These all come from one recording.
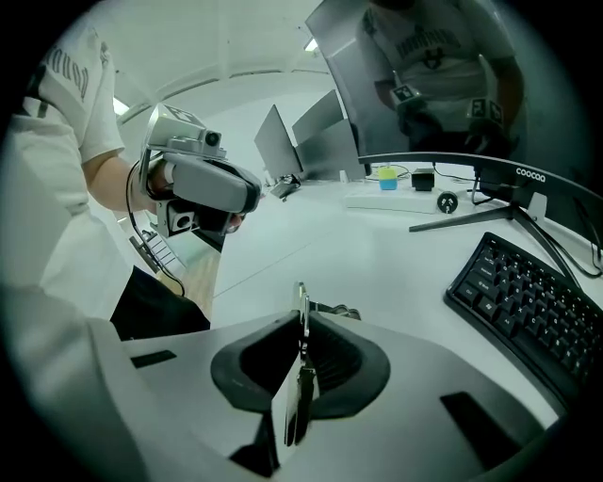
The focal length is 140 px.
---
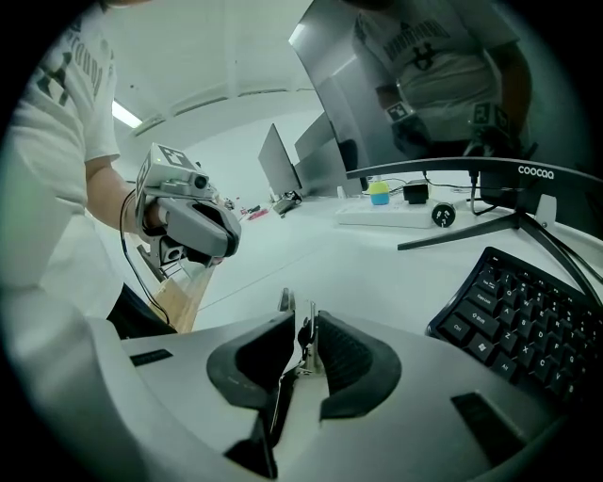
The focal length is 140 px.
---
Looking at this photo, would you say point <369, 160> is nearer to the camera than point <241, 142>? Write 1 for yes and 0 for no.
1

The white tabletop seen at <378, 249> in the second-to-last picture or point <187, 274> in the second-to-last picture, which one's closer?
the white tabletop seen at <378, 249> in the second-to-last picture

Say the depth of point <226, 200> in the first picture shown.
~3.9 in

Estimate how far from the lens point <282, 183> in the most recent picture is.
~36.1 in

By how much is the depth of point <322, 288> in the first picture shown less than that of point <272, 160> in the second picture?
26.2 in

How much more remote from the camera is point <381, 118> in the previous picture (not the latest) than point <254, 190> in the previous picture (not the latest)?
~3.2 in

